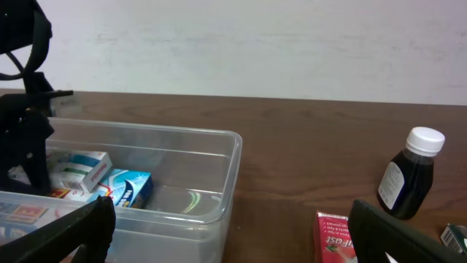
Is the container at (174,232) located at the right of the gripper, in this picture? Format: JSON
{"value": false}

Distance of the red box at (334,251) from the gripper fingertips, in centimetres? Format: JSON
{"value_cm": 17.8}

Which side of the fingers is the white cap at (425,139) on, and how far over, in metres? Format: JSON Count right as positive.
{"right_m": 0.202}

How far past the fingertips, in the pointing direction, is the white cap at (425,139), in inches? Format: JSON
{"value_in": 5.8}

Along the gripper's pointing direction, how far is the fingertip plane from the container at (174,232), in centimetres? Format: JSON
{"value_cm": 6.5}

